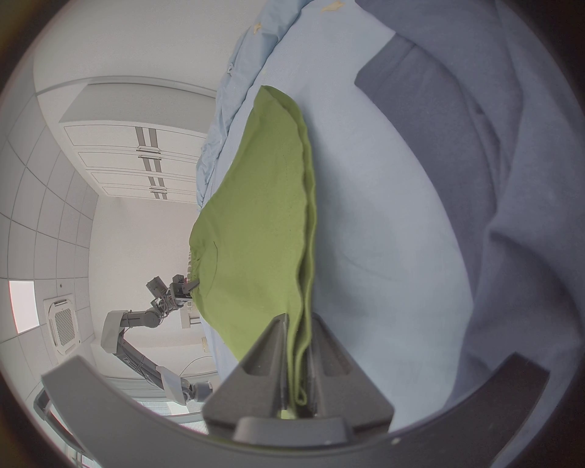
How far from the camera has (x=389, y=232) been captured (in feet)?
0.208

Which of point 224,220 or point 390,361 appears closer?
point 390,361

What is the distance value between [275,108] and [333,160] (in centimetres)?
7.4

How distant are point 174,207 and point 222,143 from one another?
2.417 metres

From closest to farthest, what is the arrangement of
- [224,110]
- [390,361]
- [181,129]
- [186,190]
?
[390,361] < [224,110] < [181,129] < [186,190]

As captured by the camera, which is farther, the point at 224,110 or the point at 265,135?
the point at 224,110

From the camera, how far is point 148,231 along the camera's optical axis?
205.1cm

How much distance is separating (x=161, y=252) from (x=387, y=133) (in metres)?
3.205

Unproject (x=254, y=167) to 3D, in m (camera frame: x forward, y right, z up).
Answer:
(0.160, -0.040, 0.073)

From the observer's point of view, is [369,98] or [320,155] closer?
[369,98]

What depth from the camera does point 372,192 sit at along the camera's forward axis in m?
0.071

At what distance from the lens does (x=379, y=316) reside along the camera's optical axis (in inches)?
2.49

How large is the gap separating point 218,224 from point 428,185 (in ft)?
0.919

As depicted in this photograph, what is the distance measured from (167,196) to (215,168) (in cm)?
199.3

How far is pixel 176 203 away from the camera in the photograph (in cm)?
220.7

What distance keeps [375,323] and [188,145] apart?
162.8 centimetres

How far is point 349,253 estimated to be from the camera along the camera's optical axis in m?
0.082

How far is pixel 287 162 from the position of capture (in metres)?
0.111

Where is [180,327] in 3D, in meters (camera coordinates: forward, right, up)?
(2.551, -2.292, -1.910)

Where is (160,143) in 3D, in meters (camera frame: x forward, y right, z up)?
(0.987, -1.124, 0.786)

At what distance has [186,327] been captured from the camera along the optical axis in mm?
2617

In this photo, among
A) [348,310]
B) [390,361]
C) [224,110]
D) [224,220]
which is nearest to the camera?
[390,361]

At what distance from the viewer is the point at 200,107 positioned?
1.025 metres
